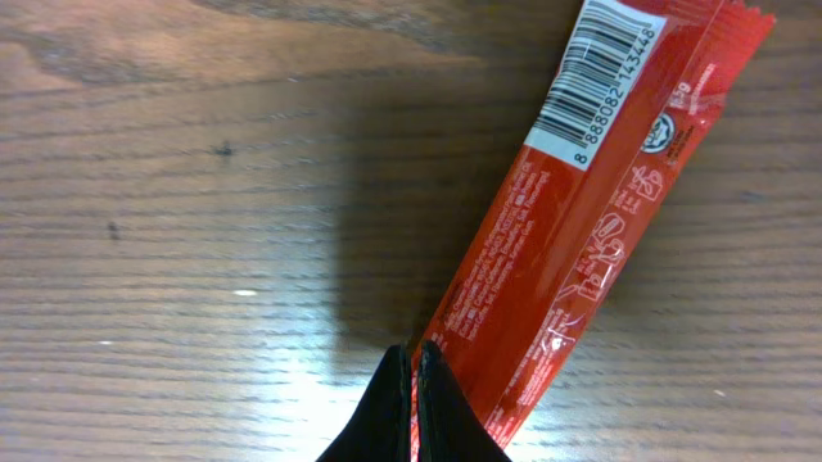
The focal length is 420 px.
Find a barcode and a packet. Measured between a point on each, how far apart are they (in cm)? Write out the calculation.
Barcode: at (614, 36), depth ≈ 8.4 cm
Packet: at (572, 211), depth ≈ 8.7 cm
Gap in the image plane ≈ 3.6 cm
Depth gap = 8.7 - 8.4 = 0.3 cm
Total distance = √(gap in the image plane² + depth gap²) = √(3.6² + 0.3²) = 3.6 cm
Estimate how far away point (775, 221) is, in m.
0.091
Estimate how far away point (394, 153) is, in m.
0.097
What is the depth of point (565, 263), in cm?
8.8
